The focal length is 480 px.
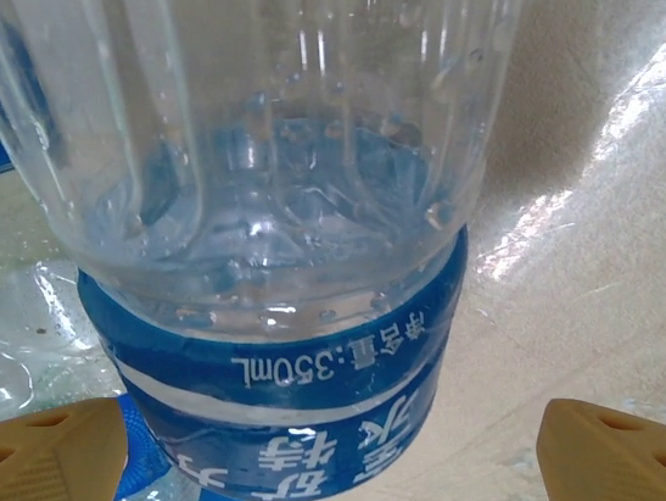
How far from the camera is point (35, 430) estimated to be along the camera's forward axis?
0.076 metres

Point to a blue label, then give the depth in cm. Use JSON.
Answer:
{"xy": [276, 371], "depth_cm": 6.6}

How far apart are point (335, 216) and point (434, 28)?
37mm

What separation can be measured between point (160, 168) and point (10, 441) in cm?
5.1

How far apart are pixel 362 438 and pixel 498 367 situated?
84 mm

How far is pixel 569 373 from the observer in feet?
0.466

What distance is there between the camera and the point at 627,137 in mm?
94

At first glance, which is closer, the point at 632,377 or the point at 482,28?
the point at 482,28

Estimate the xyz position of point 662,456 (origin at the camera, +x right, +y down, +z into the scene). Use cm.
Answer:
(4.8, 3.0, 7.0)

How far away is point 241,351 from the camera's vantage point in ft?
0.215

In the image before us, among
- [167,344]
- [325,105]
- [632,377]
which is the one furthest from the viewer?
[632,377]

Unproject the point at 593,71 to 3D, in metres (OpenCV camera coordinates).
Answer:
(0.048, -0.033, 0.087)

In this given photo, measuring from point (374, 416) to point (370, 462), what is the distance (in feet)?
0.038

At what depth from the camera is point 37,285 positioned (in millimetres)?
153

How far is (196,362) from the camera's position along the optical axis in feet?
0.218

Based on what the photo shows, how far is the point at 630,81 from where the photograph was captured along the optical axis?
3.45 inches

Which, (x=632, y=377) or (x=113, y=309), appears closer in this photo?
(x=113, y=309)

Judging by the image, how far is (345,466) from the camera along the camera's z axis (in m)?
0.077
